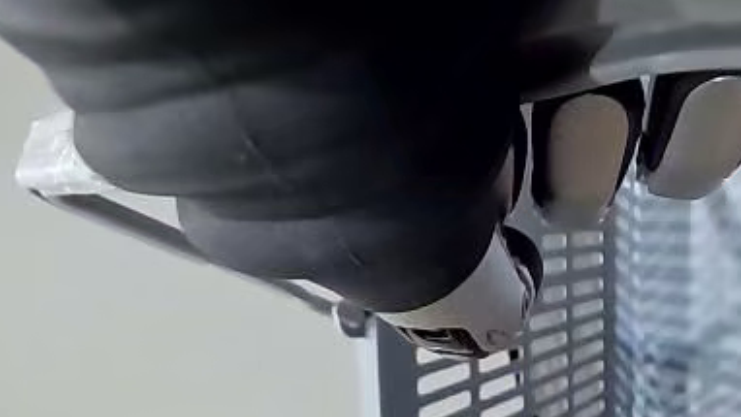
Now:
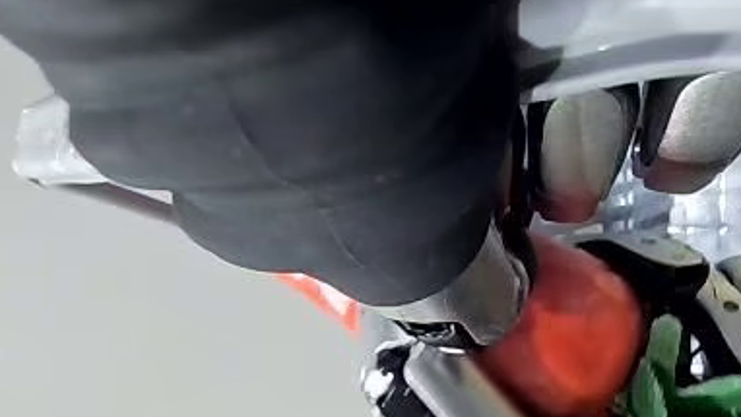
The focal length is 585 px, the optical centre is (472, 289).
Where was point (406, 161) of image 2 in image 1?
on the gripper
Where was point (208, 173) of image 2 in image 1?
on the gripper
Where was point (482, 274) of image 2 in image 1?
on the gripper
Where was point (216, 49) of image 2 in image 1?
on the gripper
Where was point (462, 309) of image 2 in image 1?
on the gripper
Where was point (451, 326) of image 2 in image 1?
on the gripper
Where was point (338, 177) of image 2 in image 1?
on the gripper
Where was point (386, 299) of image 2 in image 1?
on the gripper
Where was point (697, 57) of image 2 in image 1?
on the gripper
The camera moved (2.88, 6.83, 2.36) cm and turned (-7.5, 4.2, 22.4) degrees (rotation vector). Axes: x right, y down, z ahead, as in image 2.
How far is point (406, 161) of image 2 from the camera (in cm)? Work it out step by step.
Same point in image 1: it moves with the camera, so can't triangulate
Estimated depth ≈ 6.4 cm
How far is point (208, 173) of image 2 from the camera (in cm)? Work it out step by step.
Same point in image 1: it moves with the camera, so can't triangulate
Estimated depth ≈ 6.2 cm
